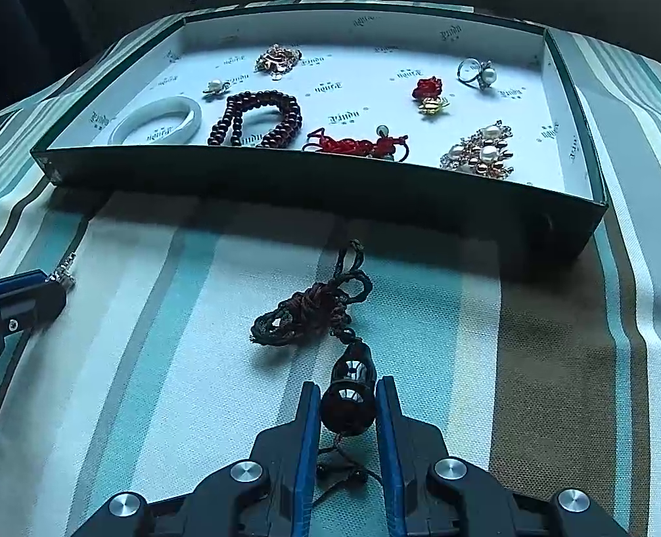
I need to know: is the corded pendant at (347,402) over 5 cm from the camera? Answer yes or no.
Answer:
Yes
What is the depth value of the spot at pixel (194,438)? Answer in a sentence.
Answer:
Along the camera's viewing axis, the spot at pixel (194,438) is 13.1 cm out.
I need to know: is the spot at pixel (181,51) nearer the camera than the spot at pixel (475,301) is? Answer yes or no.
Answer:
No
